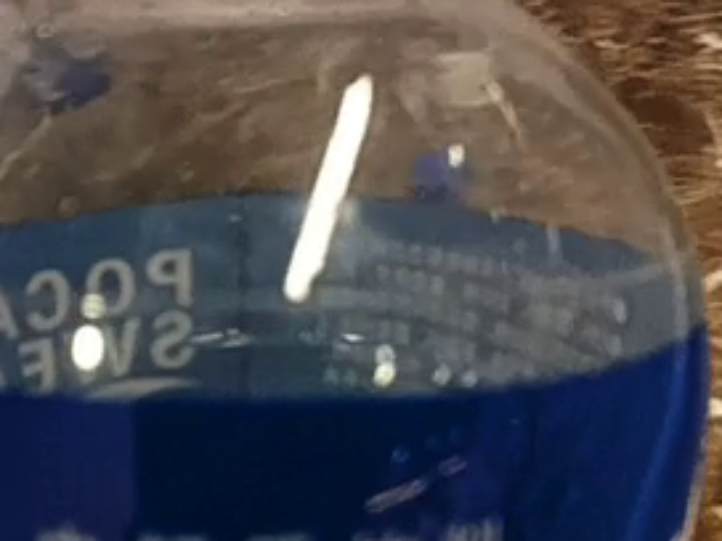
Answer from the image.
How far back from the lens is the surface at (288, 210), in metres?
I'd estimate 0.054 m.
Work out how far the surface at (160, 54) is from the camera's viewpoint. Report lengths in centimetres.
It's about 6.1 cm away.
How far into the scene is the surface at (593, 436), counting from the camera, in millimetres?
Somewhere near 55 mm.
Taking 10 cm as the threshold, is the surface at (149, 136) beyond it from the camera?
No
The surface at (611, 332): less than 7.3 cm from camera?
Yes
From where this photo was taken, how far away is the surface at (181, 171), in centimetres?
5.5 cm from the camera.
